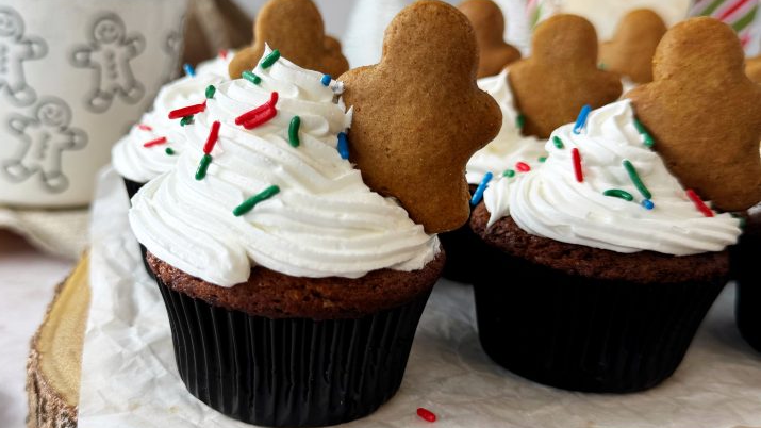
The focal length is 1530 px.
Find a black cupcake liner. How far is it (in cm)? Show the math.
Location: (290, 361)
Opposite edges: (174, 352), (404, 367)
Size in pixels = √((404 - 174)² + (367 - 352)²) = 230 px
Real size ≈ 5.5 cm
Depth = focal length · real size / size in pixels = 1530 · 5.5 / 230 = 36.6 cm
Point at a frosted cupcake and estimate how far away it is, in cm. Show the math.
Location: (284, 258)
Opposite edges: (242, 78), (323, 425)
Size in pixels = √((323 - 242)² + (425 - 78)²) = 356 px
Real size ≈ 8.3 cm
Depth = focal length · real size / size in pixels = 1530 · 8.3 / 356 = 35.7 cm
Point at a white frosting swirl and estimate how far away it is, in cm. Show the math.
Location: (293, 215)
Opposite edges: (147, 184), (436, 239)
Size in pixels = √((436 - 147)² + (239 - 184)²) = 294 px
Real size ≈ 6.8 cm
Depth = focal length · real size / size in pixels = 1530 · 6.8 / 294 = 35.4 cm
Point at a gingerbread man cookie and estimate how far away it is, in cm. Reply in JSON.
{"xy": [422, 115], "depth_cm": 35.2}
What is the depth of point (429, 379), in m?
0.392
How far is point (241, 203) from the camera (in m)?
0.348
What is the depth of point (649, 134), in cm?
38.8
